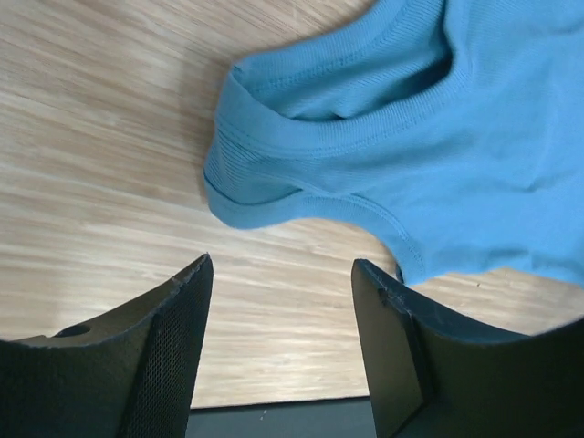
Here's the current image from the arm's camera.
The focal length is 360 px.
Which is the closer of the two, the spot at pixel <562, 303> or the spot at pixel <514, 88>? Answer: the spot at pixel <514, 88>
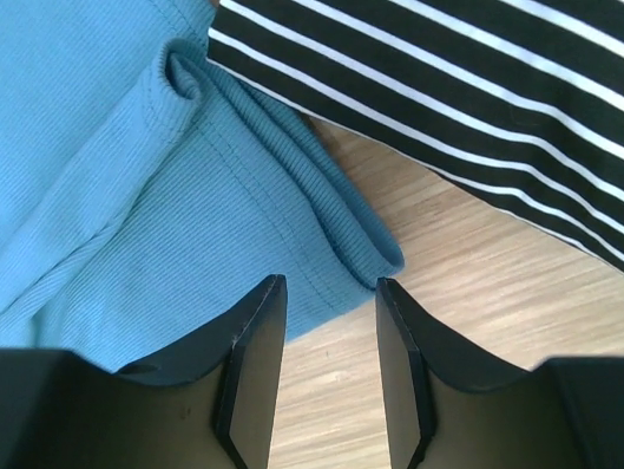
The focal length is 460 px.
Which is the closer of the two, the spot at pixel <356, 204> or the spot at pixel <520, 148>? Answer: the spot at pixel <520, 148>
